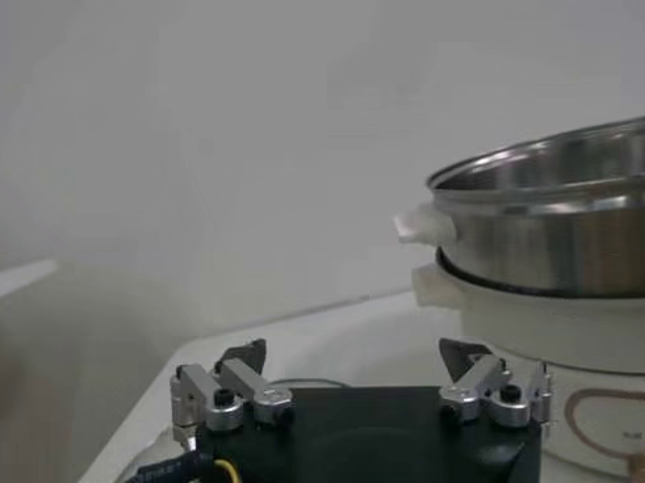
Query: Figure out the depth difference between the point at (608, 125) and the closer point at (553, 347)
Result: 171 millimetres
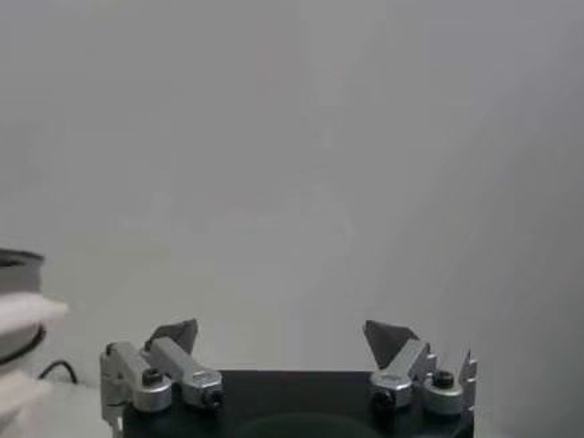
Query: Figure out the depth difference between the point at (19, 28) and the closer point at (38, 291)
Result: 313 millimetres
